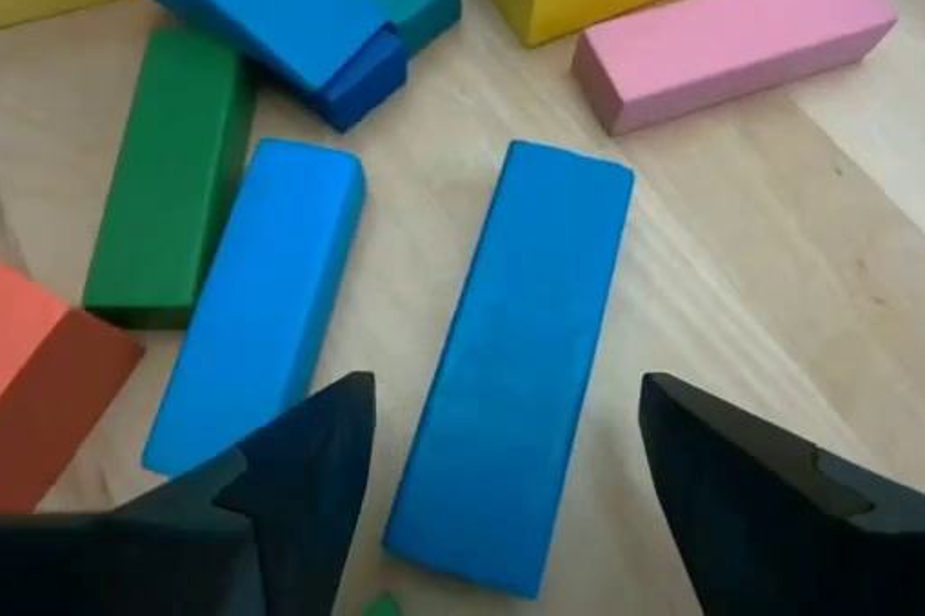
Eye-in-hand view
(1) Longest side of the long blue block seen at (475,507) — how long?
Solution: That's around 9.0 cm.
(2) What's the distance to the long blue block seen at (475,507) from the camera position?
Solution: About 11.0 cm.
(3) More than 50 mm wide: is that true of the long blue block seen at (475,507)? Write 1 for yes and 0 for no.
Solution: 0
